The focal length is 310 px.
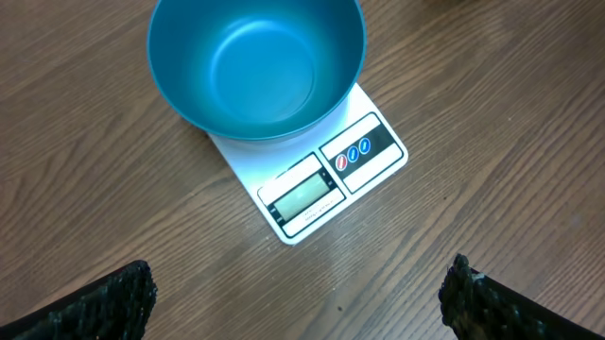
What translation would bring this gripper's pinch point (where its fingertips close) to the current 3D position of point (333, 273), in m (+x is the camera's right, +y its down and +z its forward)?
(0.029, 0.065, 0.199)

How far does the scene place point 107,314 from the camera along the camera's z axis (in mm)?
74

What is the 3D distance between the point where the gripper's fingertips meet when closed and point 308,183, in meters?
0.20

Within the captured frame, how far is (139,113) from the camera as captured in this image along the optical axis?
327mm

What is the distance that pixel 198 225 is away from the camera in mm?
303

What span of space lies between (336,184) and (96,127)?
0.26m

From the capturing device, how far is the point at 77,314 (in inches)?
2.56

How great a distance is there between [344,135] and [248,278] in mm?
166

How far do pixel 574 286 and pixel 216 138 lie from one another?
1.231 ft

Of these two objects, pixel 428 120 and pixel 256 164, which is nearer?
pixel 256 164

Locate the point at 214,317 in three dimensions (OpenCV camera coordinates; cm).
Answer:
(-8.4, 13.8, 28.6)

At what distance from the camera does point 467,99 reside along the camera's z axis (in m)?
0.33

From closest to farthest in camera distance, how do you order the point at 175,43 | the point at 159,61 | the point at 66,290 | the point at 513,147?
1. the point at 159,61
2. the point at 175,43
3. the point at 66,290
4. the point at 513,147

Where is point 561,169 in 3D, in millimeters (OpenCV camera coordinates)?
(269, -1, 318)

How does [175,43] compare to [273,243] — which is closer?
[175,43]

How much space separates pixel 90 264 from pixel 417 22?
432 millimetres

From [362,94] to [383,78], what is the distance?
0.04 metres

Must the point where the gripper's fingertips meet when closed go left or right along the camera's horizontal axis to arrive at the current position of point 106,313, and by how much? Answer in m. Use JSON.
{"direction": "left", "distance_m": 0.047}

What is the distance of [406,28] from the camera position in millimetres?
351

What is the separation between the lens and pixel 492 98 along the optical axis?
333 millimetres

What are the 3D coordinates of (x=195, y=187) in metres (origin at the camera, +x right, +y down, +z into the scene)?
(-0.110, 0.017, 0.311)

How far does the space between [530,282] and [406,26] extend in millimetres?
298

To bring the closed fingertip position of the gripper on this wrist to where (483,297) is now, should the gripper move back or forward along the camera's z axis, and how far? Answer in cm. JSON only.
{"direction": "back", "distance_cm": 1.8}

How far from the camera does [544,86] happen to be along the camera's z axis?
0.34 m

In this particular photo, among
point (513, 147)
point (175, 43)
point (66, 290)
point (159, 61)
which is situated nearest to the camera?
point (159, 61)

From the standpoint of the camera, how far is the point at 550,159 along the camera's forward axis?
32.0 centimetres

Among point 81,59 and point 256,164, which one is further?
point 81,59
